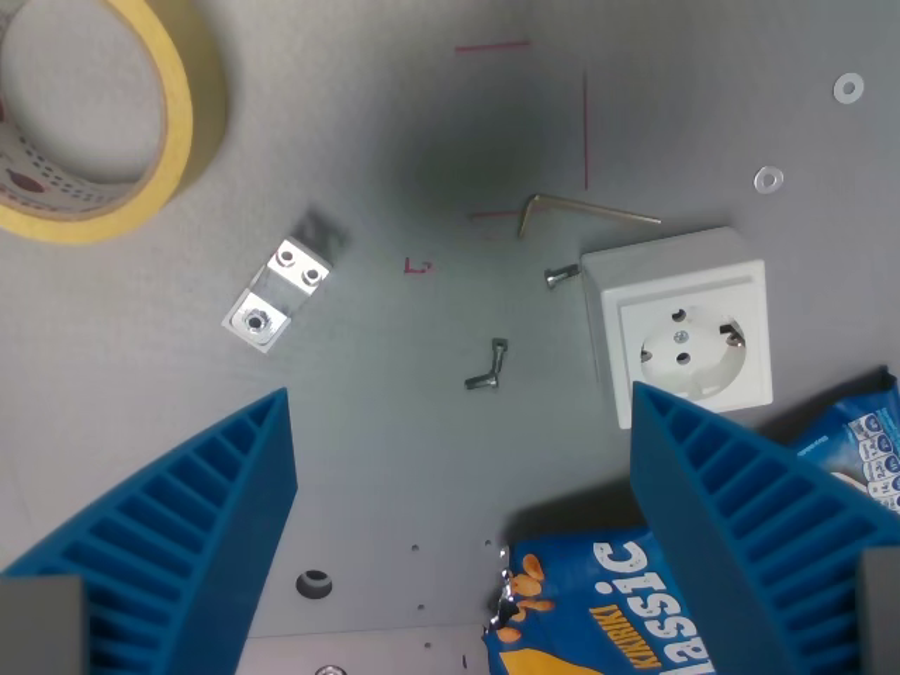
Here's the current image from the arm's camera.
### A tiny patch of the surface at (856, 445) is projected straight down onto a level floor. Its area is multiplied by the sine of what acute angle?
About 74 deg

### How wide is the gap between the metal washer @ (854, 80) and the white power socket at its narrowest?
About 6 centimetres

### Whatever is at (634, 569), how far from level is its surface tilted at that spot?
About 9 deg

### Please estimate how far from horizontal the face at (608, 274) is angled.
About 90 deg

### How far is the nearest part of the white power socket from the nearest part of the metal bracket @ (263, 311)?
About 10 centimetres

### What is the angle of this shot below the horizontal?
About 67 deg

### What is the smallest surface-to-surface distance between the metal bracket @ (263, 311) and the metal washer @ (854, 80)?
About 21 centimetres

